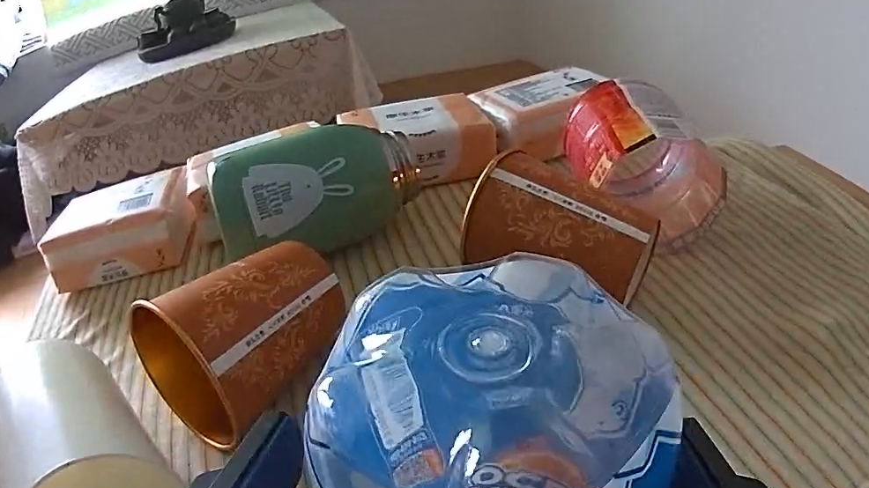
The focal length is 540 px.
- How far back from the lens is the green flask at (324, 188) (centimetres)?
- Around 28.6 cm.
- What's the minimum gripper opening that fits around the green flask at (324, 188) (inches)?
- 2.8 in
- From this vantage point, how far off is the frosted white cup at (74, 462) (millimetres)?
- About 120 mm from the camera.
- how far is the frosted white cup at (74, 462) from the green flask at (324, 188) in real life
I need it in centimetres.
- Best guess: 19.8 cm.
